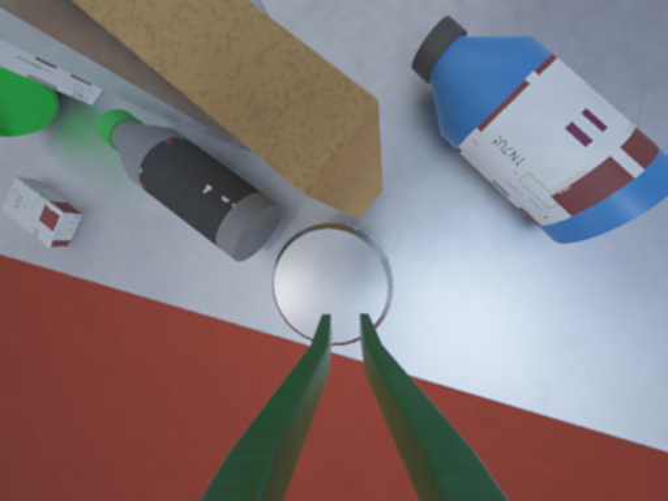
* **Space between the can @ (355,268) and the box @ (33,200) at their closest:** 211 mm
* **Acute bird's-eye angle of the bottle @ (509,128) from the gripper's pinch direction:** 47 degrees
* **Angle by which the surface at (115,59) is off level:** 90 degrees
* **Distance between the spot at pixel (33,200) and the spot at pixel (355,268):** 303 mm
